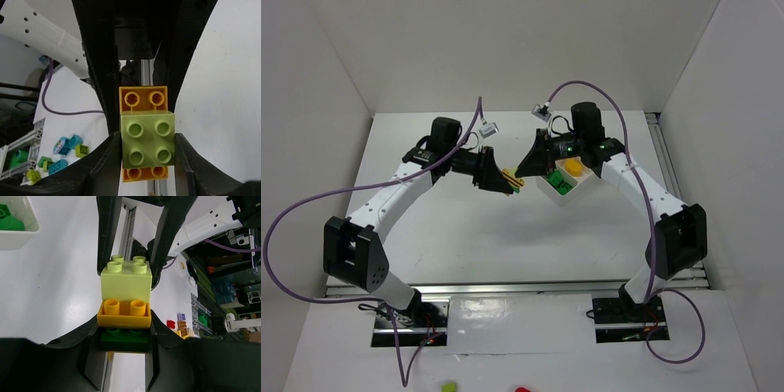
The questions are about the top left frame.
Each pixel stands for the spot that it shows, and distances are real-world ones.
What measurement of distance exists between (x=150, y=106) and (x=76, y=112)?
23.82 inches

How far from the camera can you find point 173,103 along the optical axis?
0.572ft

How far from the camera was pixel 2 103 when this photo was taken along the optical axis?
116.77 inches

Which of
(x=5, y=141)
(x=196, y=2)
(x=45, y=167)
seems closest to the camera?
(x=196, y=2)

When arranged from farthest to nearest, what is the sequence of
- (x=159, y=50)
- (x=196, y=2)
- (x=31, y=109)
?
(x=31, y=109)
(x=159, y=50)
(x=196, y=2)

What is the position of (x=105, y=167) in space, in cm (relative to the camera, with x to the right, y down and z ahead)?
(-1.0, 2.9, 9.9)

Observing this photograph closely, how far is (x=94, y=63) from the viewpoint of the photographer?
0.155 m

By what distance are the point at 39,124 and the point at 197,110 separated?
2.334 ft

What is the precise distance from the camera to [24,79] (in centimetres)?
275.8

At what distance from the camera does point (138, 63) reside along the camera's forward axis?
2.159 feet

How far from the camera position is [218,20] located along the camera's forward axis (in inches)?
20.78

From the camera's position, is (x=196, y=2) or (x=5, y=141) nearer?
(x=196, y=2)

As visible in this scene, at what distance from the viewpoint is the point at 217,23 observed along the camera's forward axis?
0.528 meters

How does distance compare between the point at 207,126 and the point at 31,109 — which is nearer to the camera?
the point at 207,126

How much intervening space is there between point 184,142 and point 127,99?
51mm

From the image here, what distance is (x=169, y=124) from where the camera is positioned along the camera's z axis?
13.7 cm

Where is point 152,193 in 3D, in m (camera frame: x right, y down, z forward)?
(0.045, 0.193, 0.471)

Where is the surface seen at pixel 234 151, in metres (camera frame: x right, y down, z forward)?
(0.176, 0.092, 0.385)

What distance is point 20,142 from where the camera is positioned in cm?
97.3

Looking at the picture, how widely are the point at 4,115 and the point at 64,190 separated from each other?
3370 mm

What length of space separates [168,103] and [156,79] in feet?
0.111

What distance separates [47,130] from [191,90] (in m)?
0.609

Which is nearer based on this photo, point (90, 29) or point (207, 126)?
point (90, 29)
